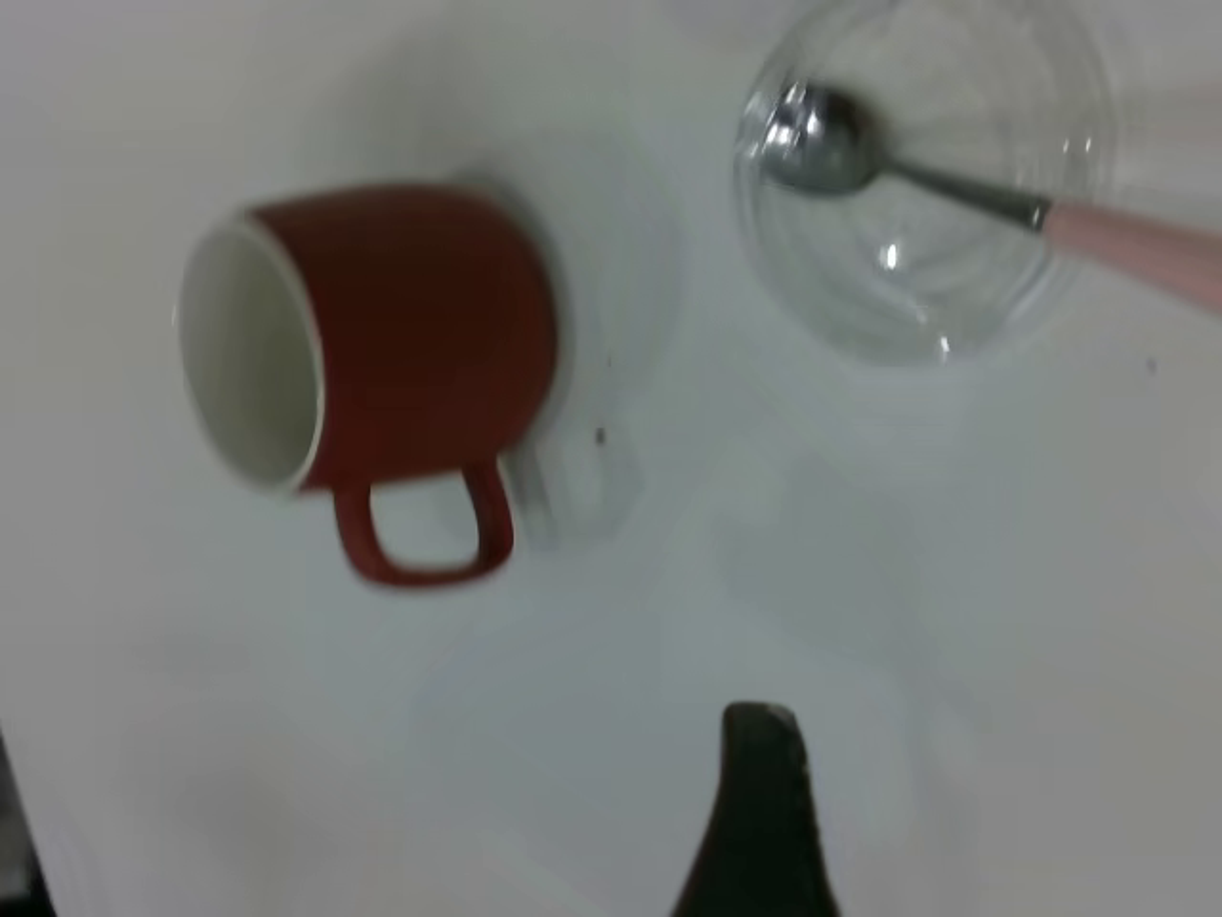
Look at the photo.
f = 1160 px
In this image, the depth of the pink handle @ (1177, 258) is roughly 24.0 centimetres.
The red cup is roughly 10.8 centimetres across.
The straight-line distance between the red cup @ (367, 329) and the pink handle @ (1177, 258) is 19.3 centimetres.
